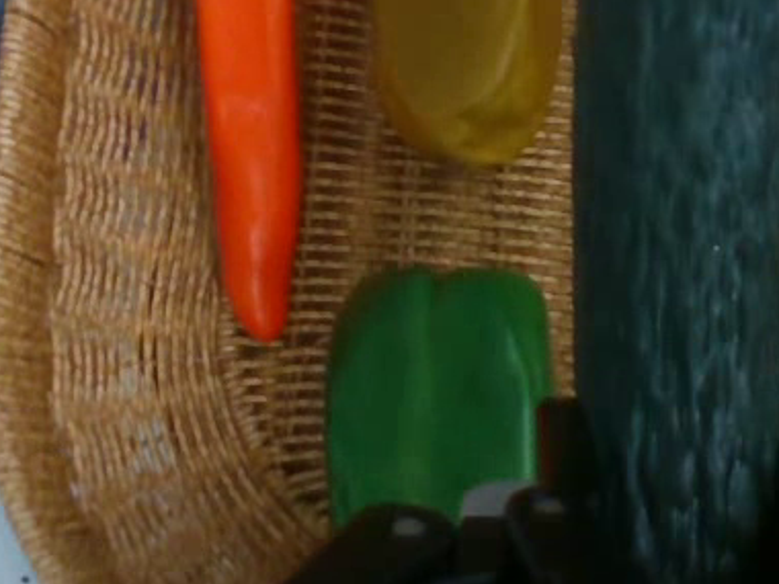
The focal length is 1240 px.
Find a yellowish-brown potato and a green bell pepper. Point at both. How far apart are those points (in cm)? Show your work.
Yellowish-brown potato: pixel (470, 9), depth ≈ 34.6 cm
Green bell pepper: pixel (435, 388), depth ≈ 32.6 cm
Gap in the image plane ≈ 10.4 cm
Depth gap = 34.6 - 32.6 = 2.0 cm
Distance = √(gap in the image plane² + depth gap²) = √(10.4² + 2.0²) = 10.6 cm
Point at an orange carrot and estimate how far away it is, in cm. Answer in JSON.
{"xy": [240, 17], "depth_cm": 36.6}
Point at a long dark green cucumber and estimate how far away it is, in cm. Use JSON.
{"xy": [689, 121], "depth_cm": 14.6}
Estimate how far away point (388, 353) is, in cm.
33.2
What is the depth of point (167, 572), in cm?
35.2
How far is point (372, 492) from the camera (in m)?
0.323
